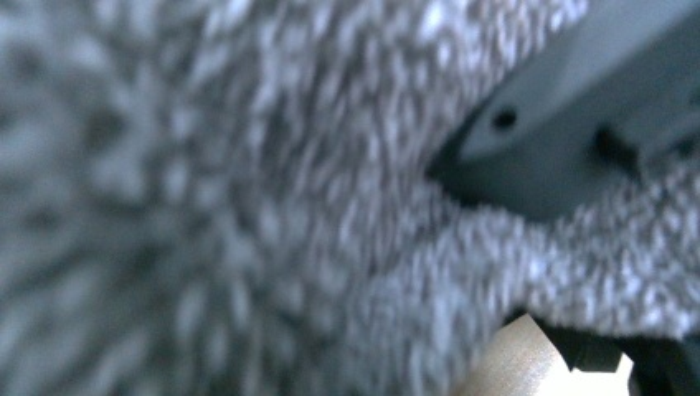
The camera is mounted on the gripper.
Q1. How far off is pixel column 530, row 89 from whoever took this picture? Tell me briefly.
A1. Its depth is about 35 mm.

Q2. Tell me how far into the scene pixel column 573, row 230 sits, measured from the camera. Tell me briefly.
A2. Roughly 43 mm.

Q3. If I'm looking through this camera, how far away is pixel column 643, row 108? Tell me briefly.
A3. I'd say 34 mm.

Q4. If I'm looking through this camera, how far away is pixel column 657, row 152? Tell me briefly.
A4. 35 mm or so.

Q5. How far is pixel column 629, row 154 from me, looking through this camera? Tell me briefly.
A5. That's 35 mm.

